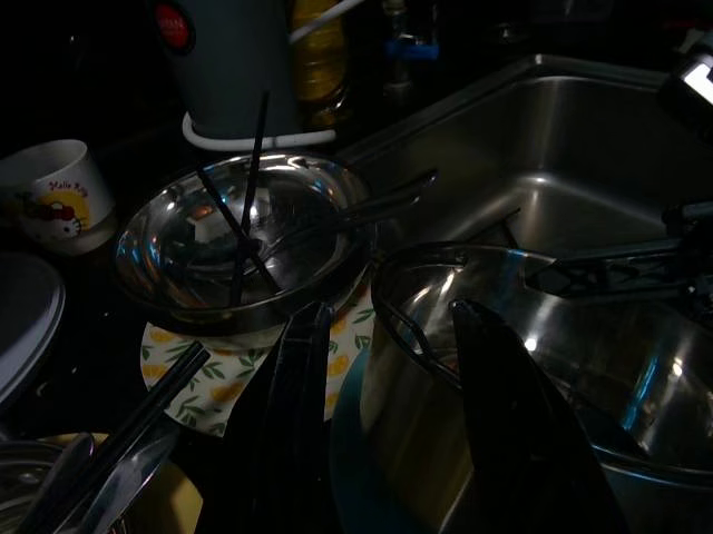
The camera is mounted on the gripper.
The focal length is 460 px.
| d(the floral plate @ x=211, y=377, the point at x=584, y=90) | 63.4 cm |
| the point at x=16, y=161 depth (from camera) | 40.2 cm |
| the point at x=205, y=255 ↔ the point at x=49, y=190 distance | 18.0 cm |
